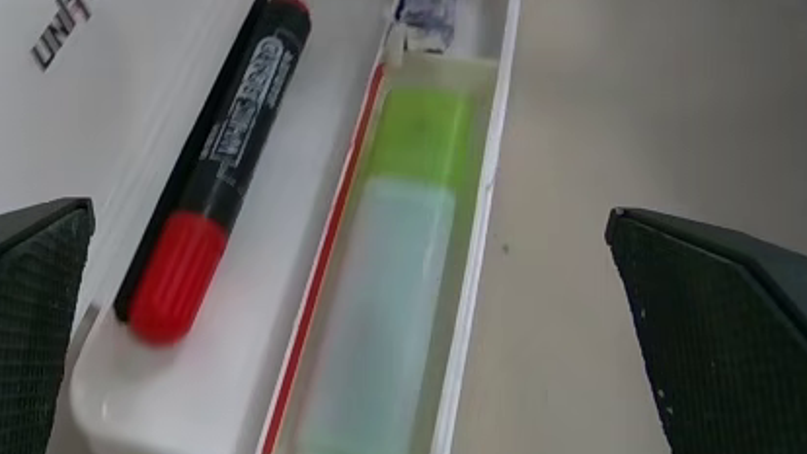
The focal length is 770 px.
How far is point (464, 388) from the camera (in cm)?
18.3
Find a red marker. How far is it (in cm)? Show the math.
Position in the image: (192, 240)
Opposite edges: (199, 160), (248, 181)
Span in the image = sqrt((248 - 199)**2 + (181 - 160)**2) = 53 px
Actual span ~ 1.4 cm
Depth = focal length * actual span / span in the image = 770 * 1.4 / 53 = 20.3 cm
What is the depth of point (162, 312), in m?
0.19
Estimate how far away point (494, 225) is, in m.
0.21
